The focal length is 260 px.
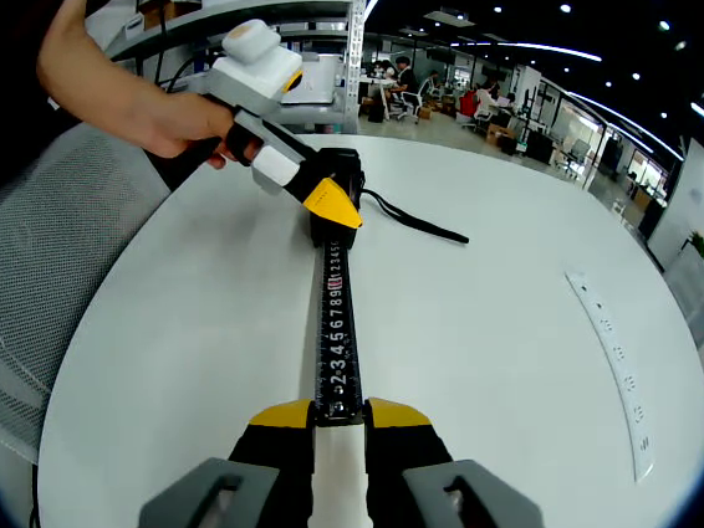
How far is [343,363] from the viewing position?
0.433 feet

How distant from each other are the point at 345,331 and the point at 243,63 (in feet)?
0.75

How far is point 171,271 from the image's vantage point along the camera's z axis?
0.22 meters

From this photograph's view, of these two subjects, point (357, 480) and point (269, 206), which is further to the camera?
point (269, 206)

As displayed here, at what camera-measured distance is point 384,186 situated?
372mm

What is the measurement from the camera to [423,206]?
1.115 feet

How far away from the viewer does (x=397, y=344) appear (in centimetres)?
18.7

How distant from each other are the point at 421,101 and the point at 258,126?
14.484ft

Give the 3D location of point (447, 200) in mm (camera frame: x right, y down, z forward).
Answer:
(140, -94, 363)

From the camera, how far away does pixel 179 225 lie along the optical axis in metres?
0.28

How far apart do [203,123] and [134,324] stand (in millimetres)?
188

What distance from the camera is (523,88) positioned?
3.60 m

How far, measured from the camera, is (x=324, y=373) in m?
0.13

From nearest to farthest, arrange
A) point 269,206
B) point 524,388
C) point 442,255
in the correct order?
1. point 524,388
2. point 442,255
3. point 269,206

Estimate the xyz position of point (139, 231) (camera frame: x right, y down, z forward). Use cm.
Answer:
(-28.1, -4.7, 26.5)

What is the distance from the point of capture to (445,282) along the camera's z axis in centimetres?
23.9

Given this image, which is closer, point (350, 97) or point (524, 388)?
point (524, 388)

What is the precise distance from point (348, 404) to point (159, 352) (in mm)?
155

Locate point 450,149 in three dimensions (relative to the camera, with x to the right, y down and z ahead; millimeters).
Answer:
(245, -284, 574)

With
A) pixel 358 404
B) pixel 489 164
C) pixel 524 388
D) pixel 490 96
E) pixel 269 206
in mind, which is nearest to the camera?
pixel 358 404

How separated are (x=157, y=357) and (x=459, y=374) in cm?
23.2

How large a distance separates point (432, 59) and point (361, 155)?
18.152ft

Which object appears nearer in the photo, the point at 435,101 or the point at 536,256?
the point at 536,256
